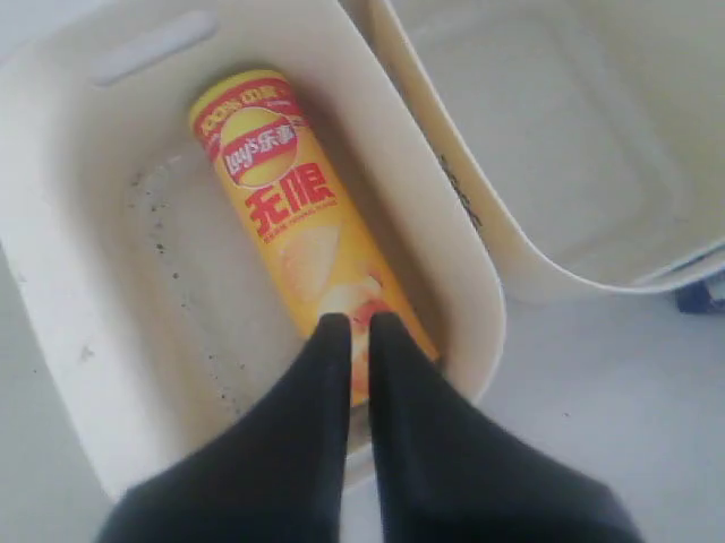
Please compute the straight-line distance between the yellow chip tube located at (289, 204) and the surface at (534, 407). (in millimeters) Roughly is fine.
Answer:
207 mm.
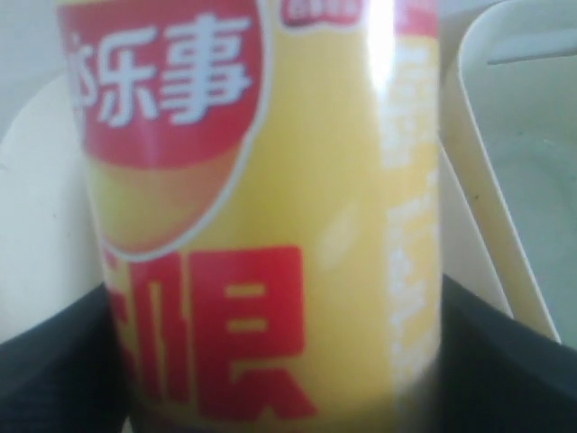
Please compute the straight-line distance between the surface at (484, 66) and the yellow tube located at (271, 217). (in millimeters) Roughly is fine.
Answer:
278 mm.
